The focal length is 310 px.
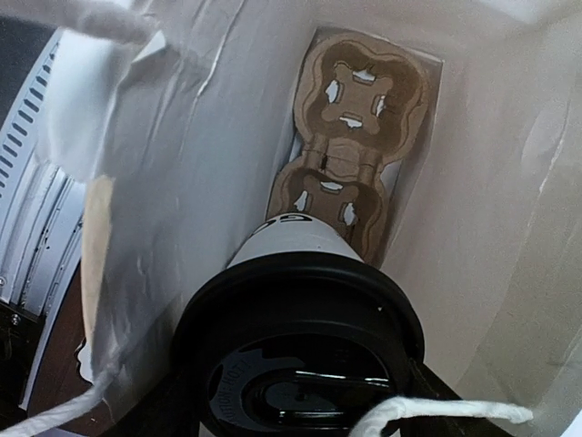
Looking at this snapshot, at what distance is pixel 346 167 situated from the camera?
0.275m

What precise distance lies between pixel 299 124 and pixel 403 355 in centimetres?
23.2

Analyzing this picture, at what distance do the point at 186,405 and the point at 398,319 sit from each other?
68 millimetres

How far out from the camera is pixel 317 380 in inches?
2.99

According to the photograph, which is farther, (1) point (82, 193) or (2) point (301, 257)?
(1) point (82, 193)

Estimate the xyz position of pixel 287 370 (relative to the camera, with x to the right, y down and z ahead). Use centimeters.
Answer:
(-0.2, 4.1, 7.6)

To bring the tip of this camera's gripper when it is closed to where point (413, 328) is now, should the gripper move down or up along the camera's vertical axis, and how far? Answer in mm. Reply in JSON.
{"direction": "up", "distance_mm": 19}

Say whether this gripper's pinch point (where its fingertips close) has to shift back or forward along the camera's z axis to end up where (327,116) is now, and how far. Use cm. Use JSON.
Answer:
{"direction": "forward", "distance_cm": 18.1}

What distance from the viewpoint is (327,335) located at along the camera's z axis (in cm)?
7.4

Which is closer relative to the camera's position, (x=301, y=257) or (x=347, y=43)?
(x=301, y=257)

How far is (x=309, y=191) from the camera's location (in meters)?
0.297

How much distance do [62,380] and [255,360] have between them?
0.411m

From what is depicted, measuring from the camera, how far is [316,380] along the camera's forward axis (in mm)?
76

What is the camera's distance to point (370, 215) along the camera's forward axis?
0.916ft

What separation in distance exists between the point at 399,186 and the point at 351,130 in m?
0.067

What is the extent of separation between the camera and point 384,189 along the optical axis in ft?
0.898

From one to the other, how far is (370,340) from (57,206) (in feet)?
0.935

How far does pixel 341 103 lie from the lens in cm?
26.9

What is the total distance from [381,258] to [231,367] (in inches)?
9.00

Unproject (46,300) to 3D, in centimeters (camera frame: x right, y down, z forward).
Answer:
(-26.8, 9.1, 24.9)

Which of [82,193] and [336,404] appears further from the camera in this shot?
[82,193]

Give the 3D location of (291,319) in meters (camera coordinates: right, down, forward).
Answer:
(-0.001, 0.025, 0.072)

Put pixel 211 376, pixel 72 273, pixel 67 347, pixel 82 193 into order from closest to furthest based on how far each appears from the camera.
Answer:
pixel 211 376, pixel 82 193, pixel 72 273, pixel 67 347

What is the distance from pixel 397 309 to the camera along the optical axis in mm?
86

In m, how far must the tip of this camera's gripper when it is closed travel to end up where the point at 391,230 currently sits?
0.209

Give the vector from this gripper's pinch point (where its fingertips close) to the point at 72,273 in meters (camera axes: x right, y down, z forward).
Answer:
(-0.228, 0.003, 0.161)

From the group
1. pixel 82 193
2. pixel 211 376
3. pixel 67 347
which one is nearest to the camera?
pixel 211 376
